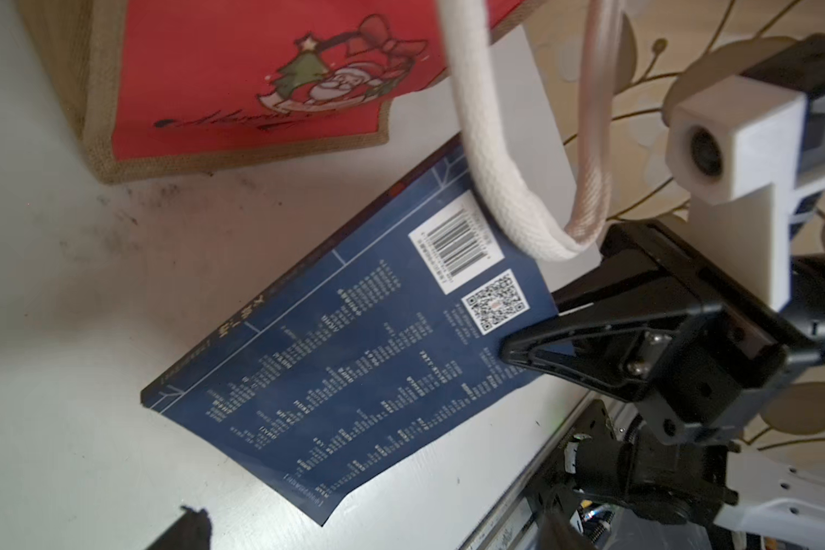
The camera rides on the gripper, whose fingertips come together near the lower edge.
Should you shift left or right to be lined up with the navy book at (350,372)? left
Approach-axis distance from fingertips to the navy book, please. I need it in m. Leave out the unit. 0.093
